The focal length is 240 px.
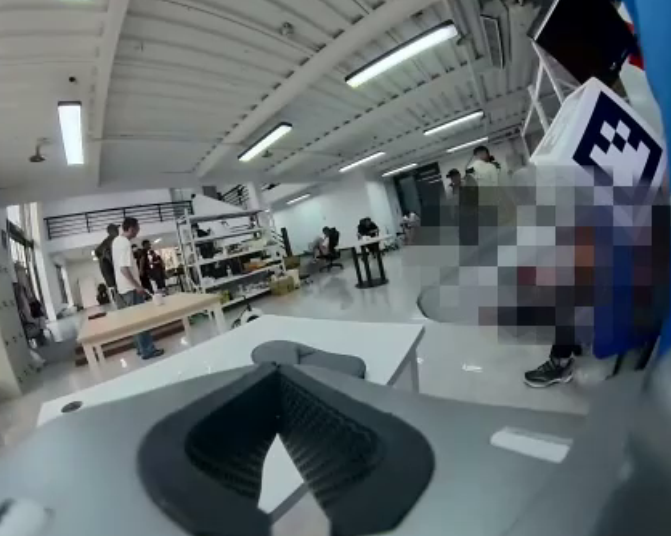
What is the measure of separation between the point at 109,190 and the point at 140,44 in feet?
9.52

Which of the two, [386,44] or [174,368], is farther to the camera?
[386,44]

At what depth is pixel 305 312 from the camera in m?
3.34

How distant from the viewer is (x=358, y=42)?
5.599 ft

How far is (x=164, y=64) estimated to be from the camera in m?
1.30

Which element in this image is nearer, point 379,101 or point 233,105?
point 233,105

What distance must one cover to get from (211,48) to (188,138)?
1.68m

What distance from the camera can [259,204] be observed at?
15.452 feet

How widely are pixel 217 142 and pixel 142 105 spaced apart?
4.689 feet

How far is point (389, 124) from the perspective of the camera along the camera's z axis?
4.21 meters

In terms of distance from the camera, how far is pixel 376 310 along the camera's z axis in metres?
3.00

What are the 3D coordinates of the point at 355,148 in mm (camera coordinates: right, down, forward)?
(513, -2553, 4962)

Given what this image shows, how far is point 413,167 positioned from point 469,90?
2.09 meters

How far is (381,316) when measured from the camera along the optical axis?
2.79m

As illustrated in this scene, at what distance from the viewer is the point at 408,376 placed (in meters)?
0.54

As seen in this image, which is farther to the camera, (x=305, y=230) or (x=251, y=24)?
(x=305, y=230)

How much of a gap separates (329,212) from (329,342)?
4914 millimetres

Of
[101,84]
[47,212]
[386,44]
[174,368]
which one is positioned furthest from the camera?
[47,212]

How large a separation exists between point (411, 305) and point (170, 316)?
2.53 meters

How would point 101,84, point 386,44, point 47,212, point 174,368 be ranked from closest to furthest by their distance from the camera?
point 174,368, point 101,84, point 386,44, point 47,212

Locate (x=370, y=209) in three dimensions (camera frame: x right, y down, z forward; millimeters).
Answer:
(743, -1213, 5087)

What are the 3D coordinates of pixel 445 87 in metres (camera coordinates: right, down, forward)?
(1.790, -2.610, 3.092)

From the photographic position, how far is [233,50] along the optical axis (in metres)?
1.50
